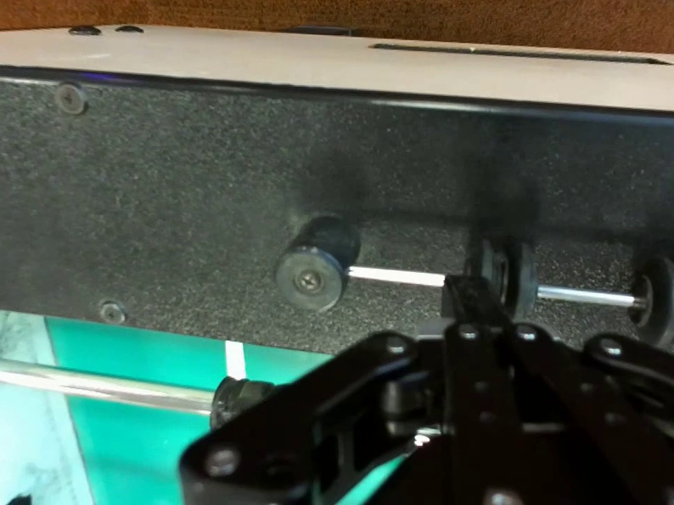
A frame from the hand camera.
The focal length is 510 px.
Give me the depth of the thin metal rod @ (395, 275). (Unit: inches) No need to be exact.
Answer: 7 inches
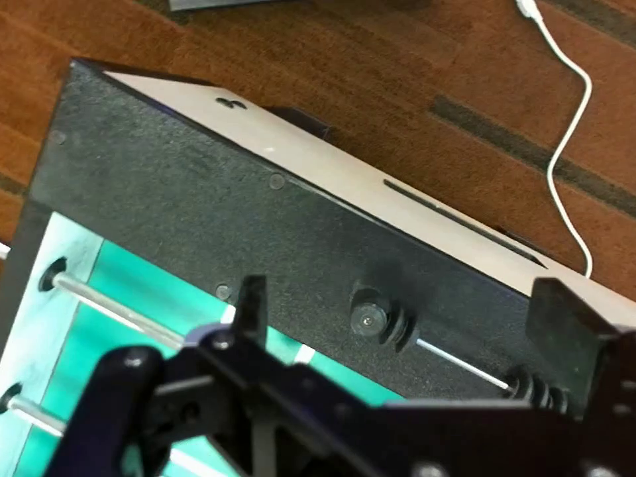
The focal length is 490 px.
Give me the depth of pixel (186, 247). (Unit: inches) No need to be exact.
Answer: 15 inches
